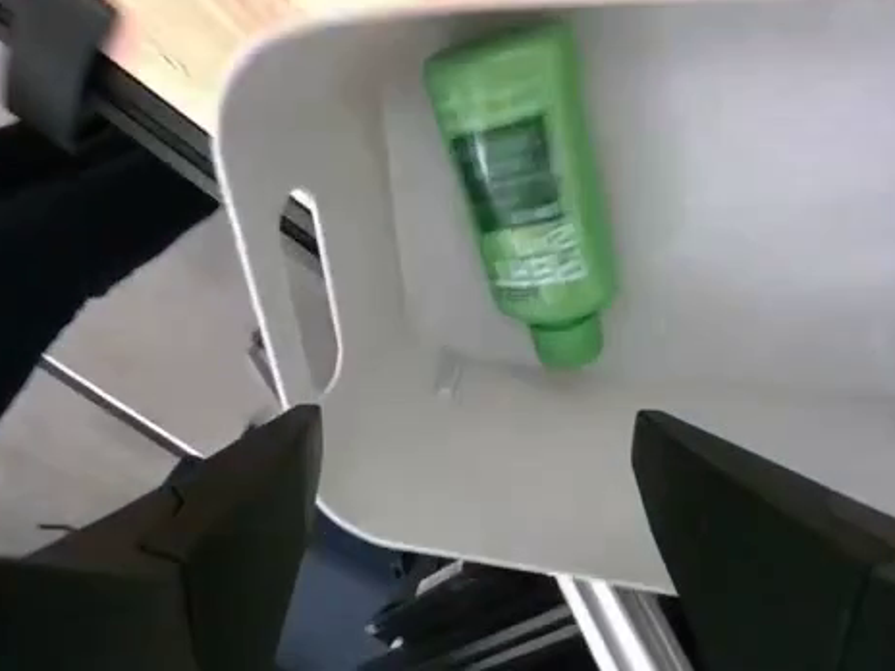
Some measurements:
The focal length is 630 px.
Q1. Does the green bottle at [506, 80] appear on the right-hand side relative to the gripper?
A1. Yes.

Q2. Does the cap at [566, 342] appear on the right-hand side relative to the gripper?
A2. Yes.

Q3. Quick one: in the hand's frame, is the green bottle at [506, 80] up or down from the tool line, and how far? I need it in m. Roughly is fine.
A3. 0.06 meters up.

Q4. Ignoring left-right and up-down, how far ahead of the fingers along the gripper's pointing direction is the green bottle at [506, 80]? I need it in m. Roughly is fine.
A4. 0.07 meters.

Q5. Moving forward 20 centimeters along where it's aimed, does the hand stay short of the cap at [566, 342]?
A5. No.

